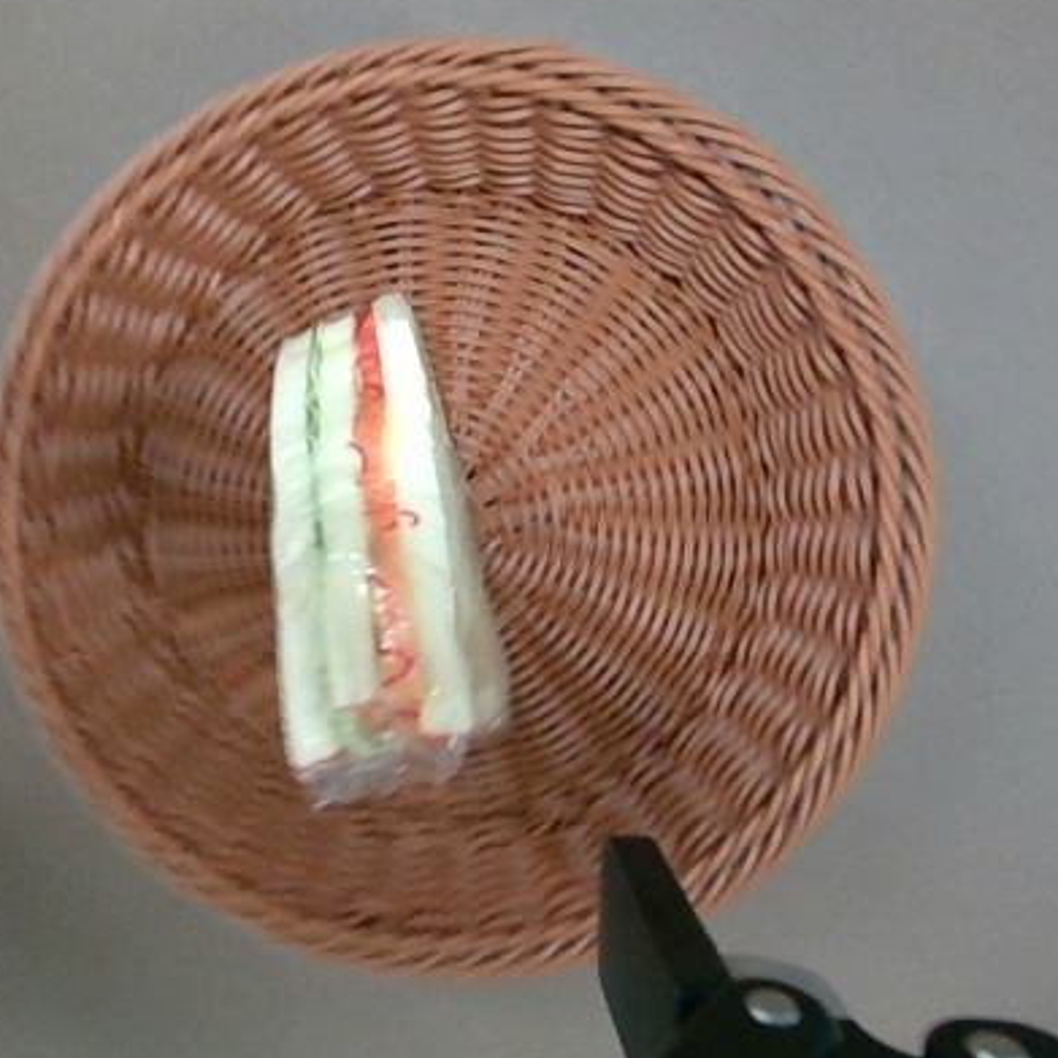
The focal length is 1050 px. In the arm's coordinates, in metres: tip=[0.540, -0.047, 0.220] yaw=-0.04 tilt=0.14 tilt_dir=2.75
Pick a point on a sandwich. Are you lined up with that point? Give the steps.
Sandwich: pixel (377, 556)
Where the gripper would land: (379, 675)
Gap right in the image ≈ -0.004 m
Gap up in the image ≈ 0.027 m
Image right, in the arm's axes = (cos(yaw), sin(yaw)) = (cos(-0.04), sin(-0.04)) = (0.999, -0.040)
Image up, in the arm's axes = (-sin(yaw), cos(yaw)) = (0.040, 0.999)
Move = gap right × image right + gap up × image up = -0.004 × (0.999, -0.040) + 0.027 × (0.040, 0.999) = (-0.003, 0.027) m
Target = tip + move = (0.540, -0.047) + (-0.003, 0.027) = (0.537, -0.020) m
Length of the move = √((-0.003)² + 0.027²) = 0.027 m
Lined up (within 0.02 m)? 0.027 ≥ 0.02, so no
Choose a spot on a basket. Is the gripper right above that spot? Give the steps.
Basket: pixel (780, 342)
Where the gripper would land: (379, 675)
Gap right in the image ≈ 0.114 m
Gap up in the image ≈ 0.085 m
Image right, in the arm's axes = (cos(yaw), sin(yaw)) = (cos(-0.04), sin(-0.04)) = (0.999, -0.040)
Image up, in the arm's axes = (-sin(yaw), cos(yaw)) = (0.040, 0.999)
Move = gap right × image right + gap up × image up = 0.114 × (0.999, -0.040) + 0.085 × (0.040, 0.999) = (0.117, 0.080) m
Target = tip + move = (0.540, -0.047) + (0.117, 0.080) = (0.657, 0.033) m
Length of the move = √(0.117² + 0.080²) = 0.142 m
Lined up (within 0.02 m)? 0.142 ≥ 0.02, so no
